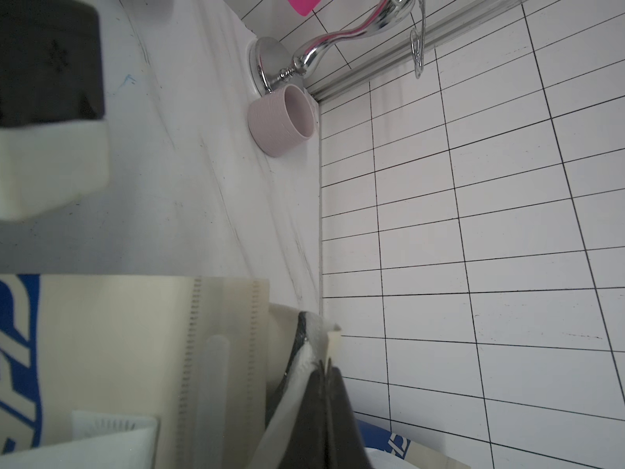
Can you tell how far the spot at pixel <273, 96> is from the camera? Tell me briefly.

Close to 448 millimetres.

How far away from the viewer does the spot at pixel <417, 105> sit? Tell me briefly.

580 millimetres.

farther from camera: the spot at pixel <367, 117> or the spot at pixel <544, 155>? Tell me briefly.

Probably the spot at pixel <367, 117>.

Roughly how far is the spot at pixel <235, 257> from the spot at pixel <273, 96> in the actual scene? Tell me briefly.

About 259 millimetres.

